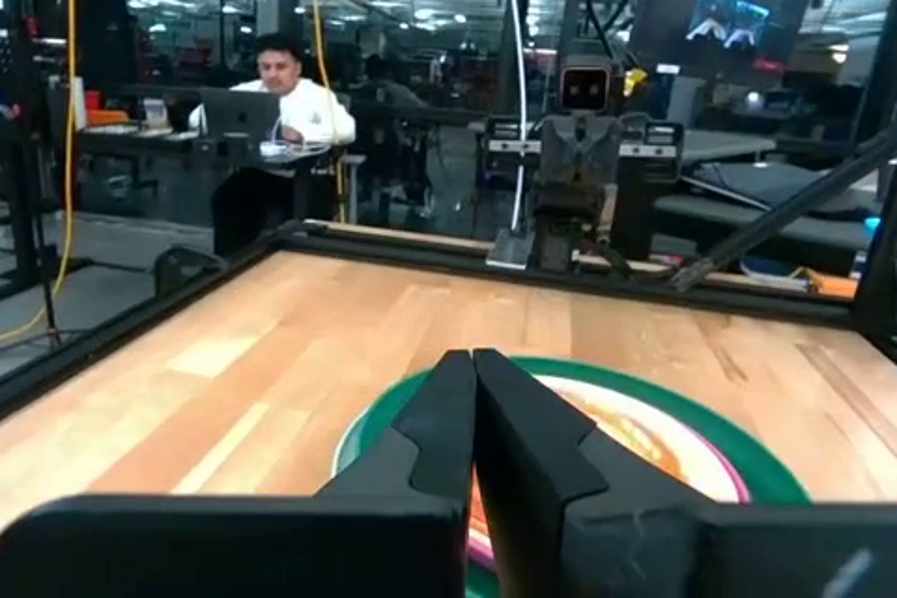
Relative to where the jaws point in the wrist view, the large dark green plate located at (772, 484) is nineteen centimetres down.
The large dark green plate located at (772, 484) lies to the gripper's right.
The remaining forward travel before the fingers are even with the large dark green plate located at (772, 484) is nineteen centimetres.
